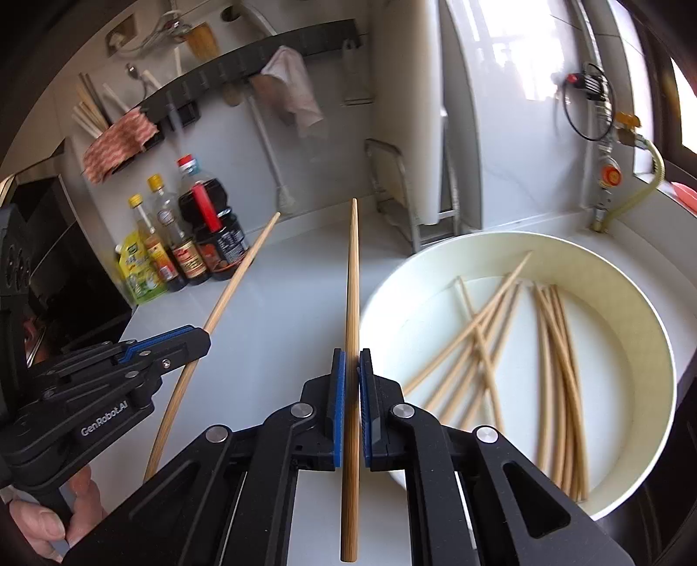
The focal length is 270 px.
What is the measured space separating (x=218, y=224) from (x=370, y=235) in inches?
11.40

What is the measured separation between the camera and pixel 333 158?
1.631ft

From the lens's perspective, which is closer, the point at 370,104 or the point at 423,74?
the point at 423,74

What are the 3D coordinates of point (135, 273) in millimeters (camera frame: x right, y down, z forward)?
(-553, -62, 527)

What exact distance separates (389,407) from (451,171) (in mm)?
343

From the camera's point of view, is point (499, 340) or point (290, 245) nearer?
point (499, 340)

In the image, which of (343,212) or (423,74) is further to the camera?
(343,212)

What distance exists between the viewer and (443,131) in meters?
0.256

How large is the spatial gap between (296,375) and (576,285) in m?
0.346

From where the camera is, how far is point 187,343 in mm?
134

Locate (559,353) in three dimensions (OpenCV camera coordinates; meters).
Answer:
(0.194, 0.052, 0.188)

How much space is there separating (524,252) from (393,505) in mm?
293

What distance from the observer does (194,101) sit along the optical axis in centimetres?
35.2

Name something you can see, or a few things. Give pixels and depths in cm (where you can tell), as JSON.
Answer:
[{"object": "basin", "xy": [654, 348]}, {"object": "loose chopsticks", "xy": [553, 348], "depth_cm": 19.8}]

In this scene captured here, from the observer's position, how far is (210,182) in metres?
0.415

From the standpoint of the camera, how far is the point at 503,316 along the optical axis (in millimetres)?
246

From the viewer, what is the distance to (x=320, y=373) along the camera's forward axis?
0.945 ft

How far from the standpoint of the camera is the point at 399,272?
9.99 inches
